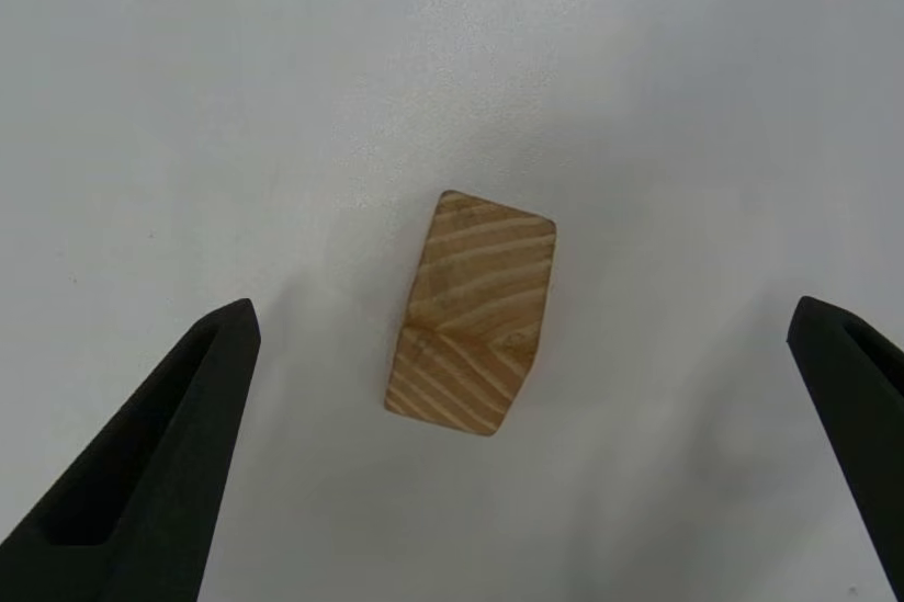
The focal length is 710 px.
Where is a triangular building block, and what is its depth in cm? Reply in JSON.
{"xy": [472, 311], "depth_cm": 12.9}
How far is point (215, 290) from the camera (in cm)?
14.7
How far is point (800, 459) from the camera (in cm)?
15.7
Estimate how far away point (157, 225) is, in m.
0.14
